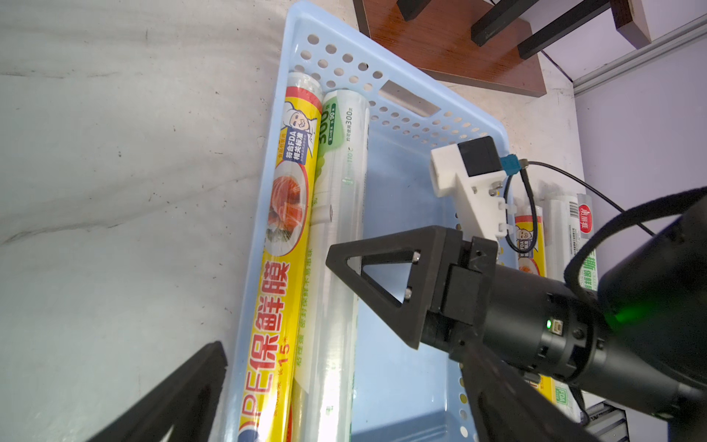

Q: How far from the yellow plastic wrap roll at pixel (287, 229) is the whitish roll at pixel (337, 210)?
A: 4.3 cm
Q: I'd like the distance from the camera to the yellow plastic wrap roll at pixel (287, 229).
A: 18.2 cm
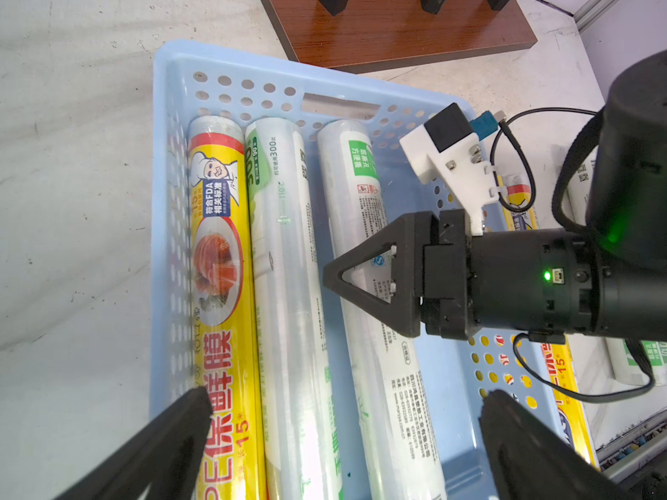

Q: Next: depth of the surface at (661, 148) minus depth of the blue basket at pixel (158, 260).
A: -5.8 cm
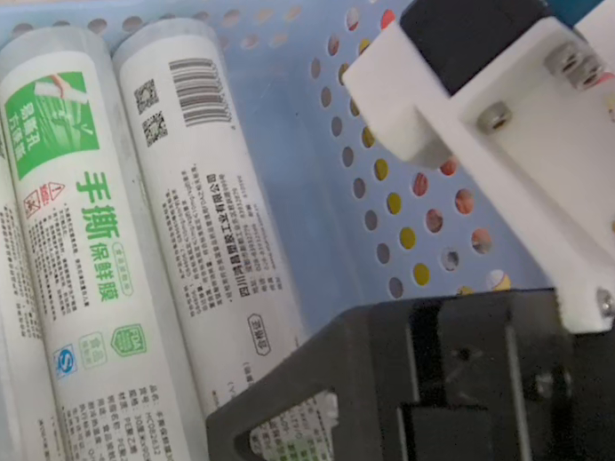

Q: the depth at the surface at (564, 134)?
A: 17.2 cm
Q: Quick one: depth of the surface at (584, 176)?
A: 16.9 cm
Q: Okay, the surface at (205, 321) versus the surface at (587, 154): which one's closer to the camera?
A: the surface at (587, 154)
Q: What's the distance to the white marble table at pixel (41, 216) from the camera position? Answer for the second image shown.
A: 20.2 cm
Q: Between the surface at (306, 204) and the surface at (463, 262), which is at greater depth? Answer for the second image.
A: the surface at (306, 204)
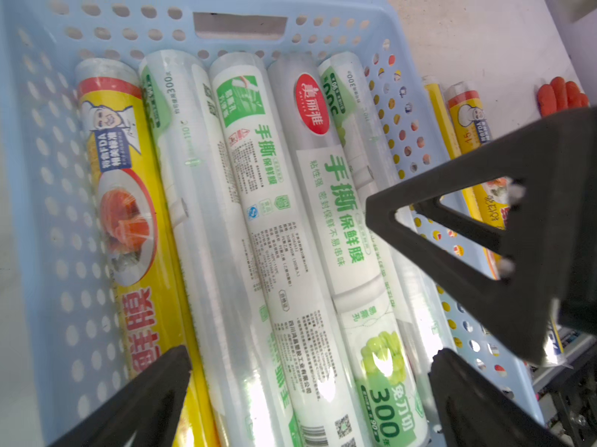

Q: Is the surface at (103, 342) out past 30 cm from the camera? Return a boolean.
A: false
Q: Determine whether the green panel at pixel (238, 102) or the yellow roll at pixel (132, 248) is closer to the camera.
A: the yellow roll
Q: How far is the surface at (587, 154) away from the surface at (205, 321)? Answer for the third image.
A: 11.6 cm
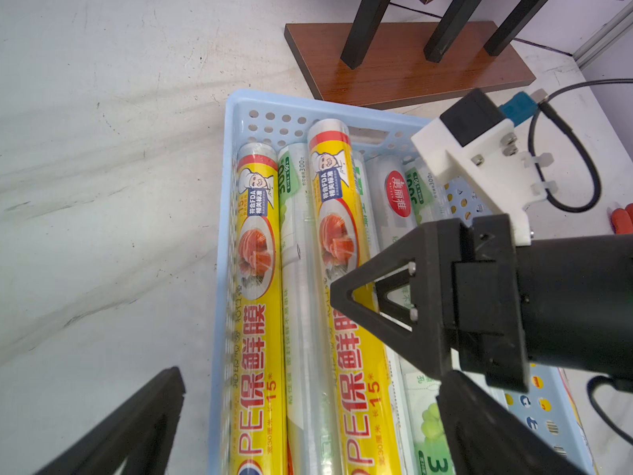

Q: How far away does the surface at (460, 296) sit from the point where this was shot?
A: 11.7 cm
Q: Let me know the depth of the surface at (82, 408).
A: 19.1 cm
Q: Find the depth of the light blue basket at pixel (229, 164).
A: 19.9 cm
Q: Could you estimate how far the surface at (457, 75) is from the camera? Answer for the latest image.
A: 44.8 cm
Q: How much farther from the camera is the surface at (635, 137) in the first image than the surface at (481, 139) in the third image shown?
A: 43.0 cm
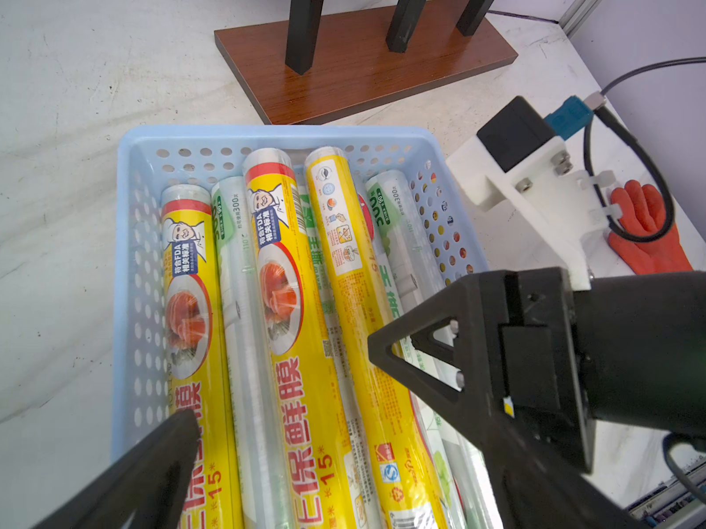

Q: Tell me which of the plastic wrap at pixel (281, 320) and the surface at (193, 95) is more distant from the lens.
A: the surface at (193, 95)
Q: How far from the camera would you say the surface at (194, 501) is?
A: 17.2 cm
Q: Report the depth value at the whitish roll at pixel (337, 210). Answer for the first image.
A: 20.1 cm
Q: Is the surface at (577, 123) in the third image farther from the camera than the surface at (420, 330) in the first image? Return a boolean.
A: true
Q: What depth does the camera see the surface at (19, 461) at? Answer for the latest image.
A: 18.6 cm
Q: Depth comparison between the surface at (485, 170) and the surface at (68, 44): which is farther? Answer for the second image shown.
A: the surface at (68, 44)
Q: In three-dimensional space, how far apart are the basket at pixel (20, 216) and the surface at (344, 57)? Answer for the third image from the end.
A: 23.9 cm
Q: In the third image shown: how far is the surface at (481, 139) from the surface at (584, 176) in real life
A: 2.5 cm
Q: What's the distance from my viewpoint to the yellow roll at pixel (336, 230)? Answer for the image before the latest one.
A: 21.0 cm
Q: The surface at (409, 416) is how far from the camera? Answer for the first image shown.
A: 25.6 cm
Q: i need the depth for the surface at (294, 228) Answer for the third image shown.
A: 28.5 cm
